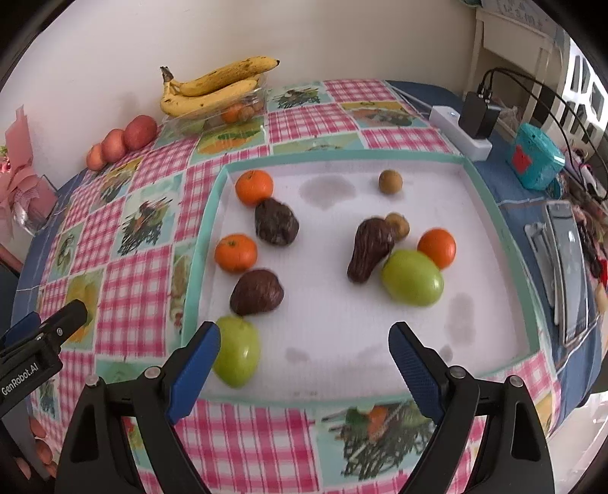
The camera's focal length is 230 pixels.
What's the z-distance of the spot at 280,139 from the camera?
~0.286m
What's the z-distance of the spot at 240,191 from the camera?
~0.218m
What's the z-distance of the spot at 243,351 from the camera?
~0.145m
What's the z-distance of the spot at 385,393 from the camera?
~0.146m
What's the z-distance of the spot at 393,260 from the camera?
~0.163m
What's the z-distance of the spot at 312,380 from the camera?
~0.158m
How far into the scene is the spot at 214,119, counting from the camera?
~0.322m
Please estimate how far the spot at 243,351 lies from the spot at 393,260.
~0.124m
